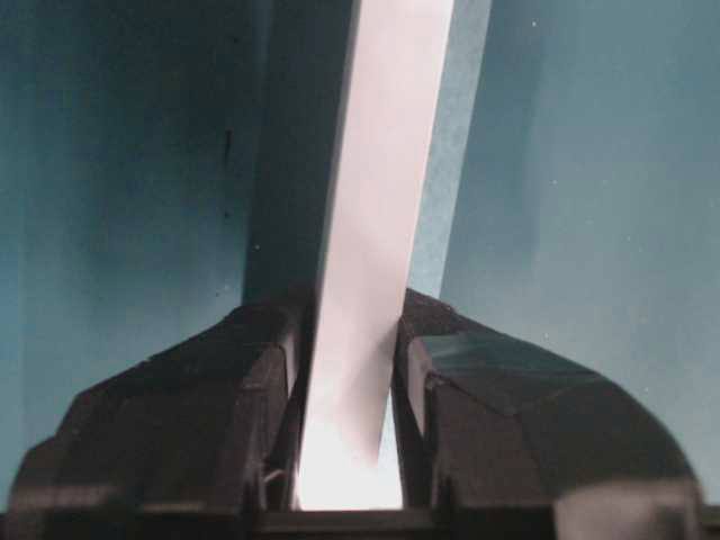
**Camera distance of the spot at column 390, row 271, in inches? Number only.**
5.0

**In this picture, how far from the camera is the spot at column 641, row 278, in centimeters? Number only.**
17.4

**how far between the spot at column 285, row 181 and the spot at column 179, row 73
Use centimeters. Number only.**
3.3

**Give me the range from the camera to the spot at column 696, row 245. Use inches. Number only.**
6.8

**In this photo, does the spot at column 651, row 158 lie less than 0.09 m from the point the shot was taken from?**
No.

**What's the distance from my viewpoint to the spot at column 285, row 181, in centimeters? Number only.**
16.3

